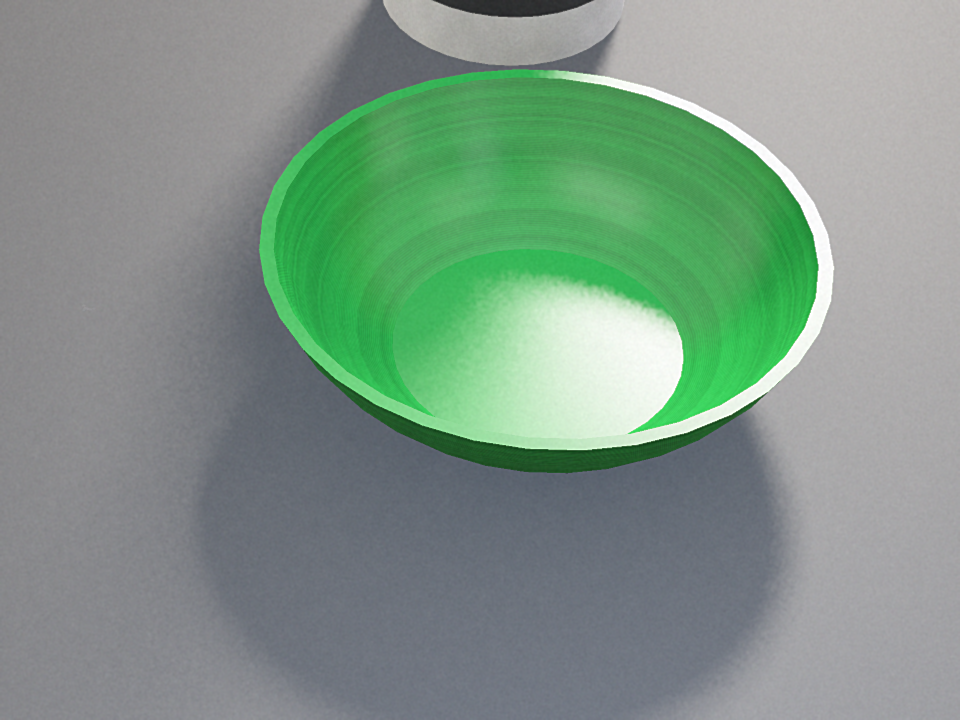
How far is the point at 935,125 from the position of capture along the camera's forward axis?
1.809 ft

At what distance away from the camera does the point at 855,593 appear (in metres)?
0.440

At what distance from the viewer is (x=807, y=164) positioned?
53.8 centimetres

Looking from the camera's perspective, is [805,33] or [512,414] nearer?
[512,414]

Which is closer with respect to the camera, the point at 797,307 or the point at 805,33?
the point at 797,307

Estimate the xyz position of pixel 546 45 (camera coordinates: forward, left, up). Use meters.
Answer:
(0.559, -0.017, 0.080)

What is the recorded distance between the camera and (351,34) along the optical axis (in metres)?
0.568

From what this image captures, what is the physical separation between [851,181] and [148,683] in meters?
0.221

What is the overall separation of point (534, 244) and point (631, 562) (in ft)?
0.306

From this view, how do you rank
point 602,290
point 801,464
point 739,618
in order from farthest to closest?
point 602,290 > point 801,464 > point 739,618

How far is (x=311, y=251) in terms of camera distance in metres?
0.473

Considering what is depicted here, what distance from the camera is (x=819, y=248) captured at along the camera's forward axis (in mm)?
463

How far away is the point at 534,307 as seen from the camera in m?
0.490

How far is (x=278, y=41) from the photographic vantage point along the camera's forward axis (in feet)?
1.851

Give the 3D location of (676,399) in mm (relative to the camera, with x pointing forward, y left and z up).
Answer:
(469, -42, -8)

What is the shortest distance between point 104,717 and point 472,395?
0.357 feet
